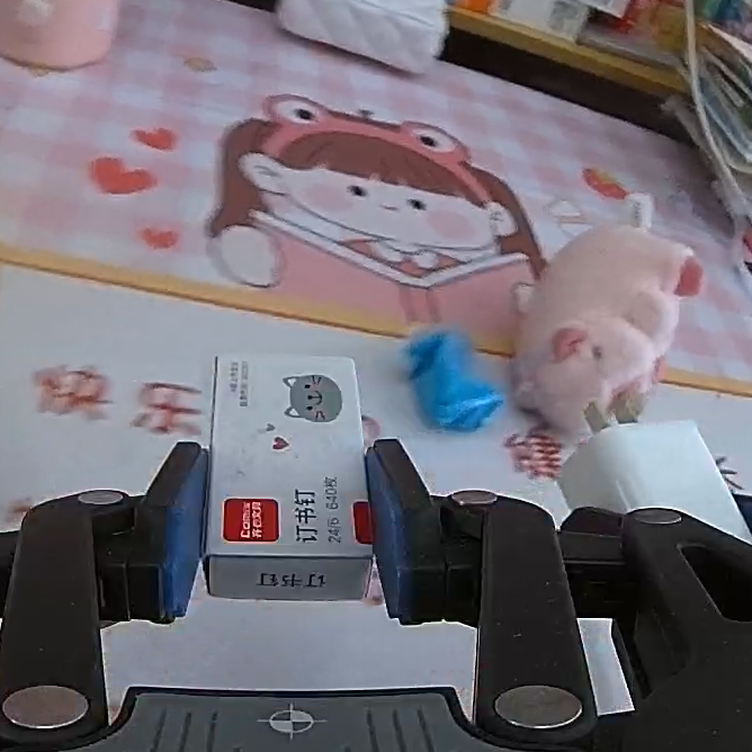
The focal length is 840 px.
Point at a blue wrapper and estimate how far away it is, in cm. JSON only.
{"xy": [450, 388], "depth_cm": 33.7}
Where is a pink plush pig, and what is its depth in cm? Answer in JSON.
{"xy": [602, 321], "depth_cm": 34.6}
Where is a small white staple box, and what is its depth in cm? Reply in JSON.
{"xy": [287, 473], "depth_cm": 13.4}
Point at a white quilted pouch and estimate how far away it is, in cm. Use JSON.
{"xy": [360, 11], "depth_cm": 59.2}
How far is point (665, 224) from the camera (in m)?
0.572
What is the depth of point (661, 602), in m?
0.075
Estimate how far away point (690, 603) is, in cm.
7.2
